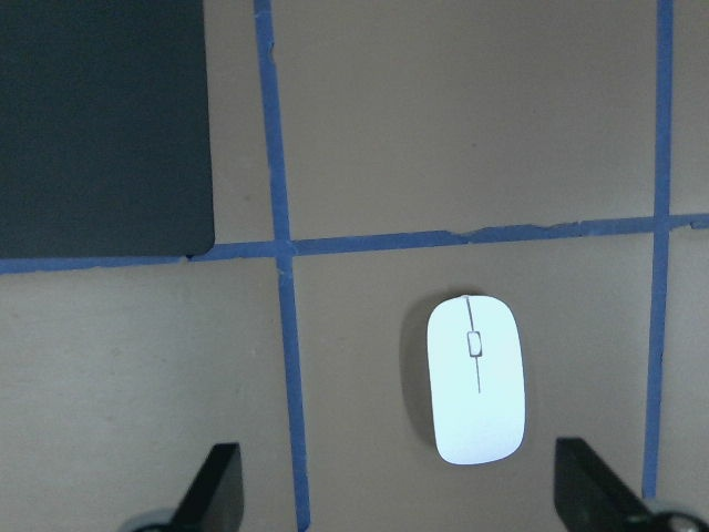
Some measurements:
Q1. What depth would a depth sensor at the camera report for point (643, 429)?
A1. ~34.8 centimetres

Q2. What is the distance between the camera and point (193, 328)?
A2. ~32.7 centimetres

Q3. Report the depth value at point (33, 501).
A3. ~34.4 centimetres

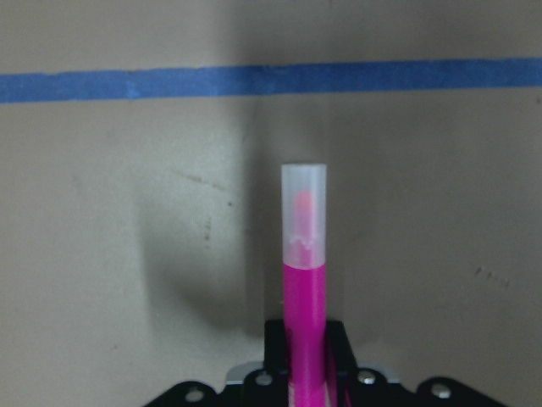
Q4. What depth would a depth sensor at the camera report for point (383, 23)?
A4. ~13.5 centimetres

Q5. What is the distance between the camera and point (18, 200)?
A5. ~14.4 centimetres

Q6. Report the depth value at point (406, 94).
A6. ~14.0 centimetres

